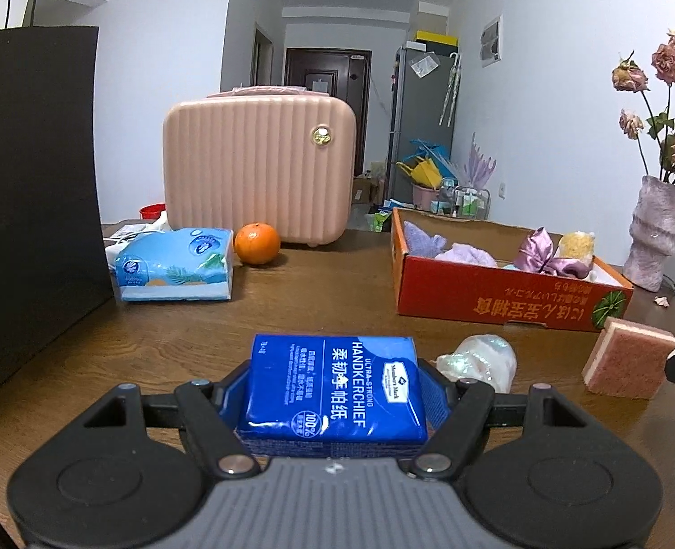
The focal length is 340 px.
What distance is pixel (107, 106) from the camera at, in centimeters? 229.0 centimeters.
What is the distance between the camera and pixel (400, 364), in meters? 0.134 meters.
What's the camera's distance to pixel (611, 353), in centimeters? 22.8 centimeters.
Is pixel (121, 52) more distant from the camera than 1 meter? Yes.
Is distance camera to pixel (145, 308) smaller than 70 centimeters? Yes.
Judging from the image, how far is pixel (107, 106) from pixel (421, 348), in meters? 3.378 meters.
